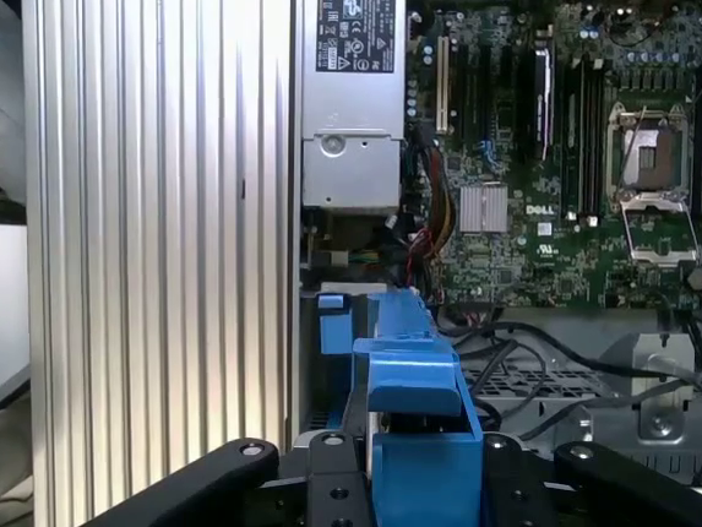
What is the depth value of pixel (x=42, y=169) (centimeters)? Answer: about 47.8cm
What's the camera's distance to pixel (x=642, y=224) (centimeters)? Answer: about 45.4cm
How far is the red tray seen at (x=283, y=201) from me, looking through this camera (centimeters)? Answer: not found
